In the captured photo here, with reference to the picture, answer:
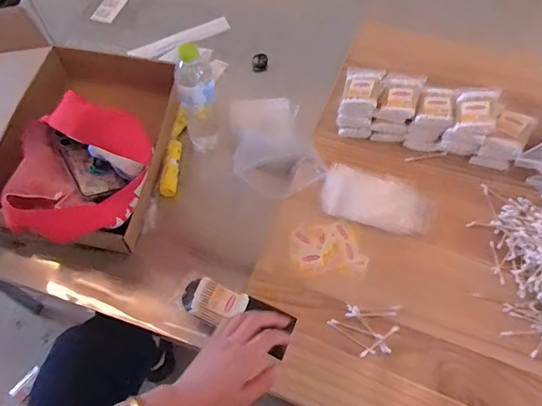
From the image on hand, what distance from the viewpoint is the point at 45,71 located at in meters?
0.90

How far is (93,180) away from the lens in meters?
0.71

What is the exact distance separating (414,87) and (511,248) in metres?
0.31

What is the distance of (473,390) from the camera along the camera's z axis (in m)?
0.61

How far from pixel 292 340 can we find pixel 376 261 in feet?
0.59

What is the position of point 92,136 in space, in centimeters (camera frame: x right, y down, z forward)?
(-27.2, -10.1, 65.7)

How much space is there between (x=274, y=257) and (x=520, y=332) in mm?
354

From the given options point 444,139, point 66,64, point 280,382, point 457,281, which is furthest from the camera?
point 66,64

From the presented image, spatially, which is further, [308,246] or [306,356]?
[308,246]

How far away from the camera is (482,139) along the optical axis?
0.72 meters

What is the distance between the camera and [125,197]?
69.3 centimetres

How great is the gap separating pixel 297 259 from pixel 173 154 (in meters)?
0.35

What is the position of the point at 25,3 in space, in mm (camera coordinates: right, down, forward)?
(-814, -662, 1413)

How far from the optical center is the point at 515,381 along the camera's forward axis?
61.4cm

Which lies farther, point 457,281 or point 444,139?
point 444,139

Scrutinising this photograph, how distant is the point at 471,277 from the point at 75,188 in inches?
24.88

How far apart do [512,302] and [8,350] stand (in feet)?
4.18

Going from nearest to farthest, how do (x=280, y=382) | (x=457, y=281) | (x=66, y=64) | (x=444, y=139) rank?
(x=280, y=382) → (x=457, y=281) → (x=444, y=139) → (x=66, y=64)

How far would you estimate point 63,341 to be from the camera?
2.279 feet

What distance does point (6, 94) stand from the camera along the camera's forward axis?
4.026 feet

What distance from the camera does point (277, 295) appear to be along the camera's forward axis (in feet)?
2.19

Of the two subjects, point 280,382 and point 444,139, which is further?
point 444,139

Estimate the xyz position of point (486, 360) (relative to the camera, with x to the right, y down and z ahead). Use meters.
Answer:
(0.297, 0.219, 0.637)
